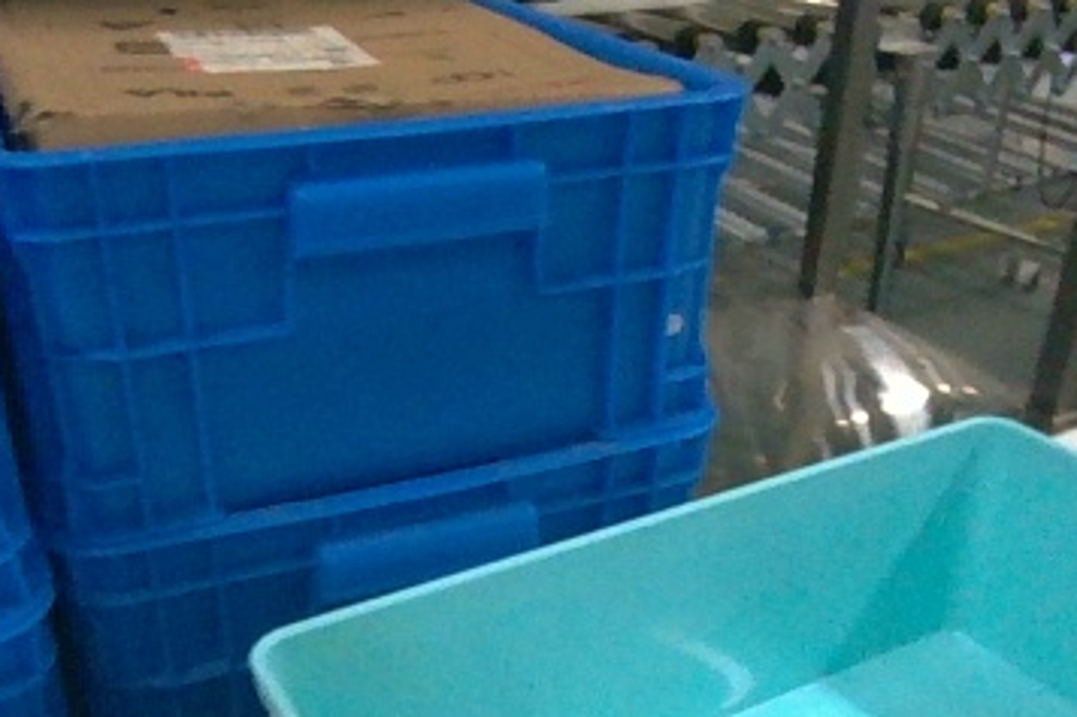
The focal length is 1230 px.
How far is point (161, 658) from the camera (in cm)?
52.9
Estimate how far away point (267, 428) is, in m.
0.503
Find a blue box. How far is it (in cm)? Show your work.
Location: (297, 313)
Endpoints: (1, 283), (733, 146)
Apparent span = √((733 - 1)² + (283 - 146)²) = 745 px
Real span ≈ 30.8 cm
Distance from the camera = focal length · real span / apparent span = 1230 · 30.8 / 745 = 50.9 cm
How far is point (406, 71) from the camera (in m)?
0.603
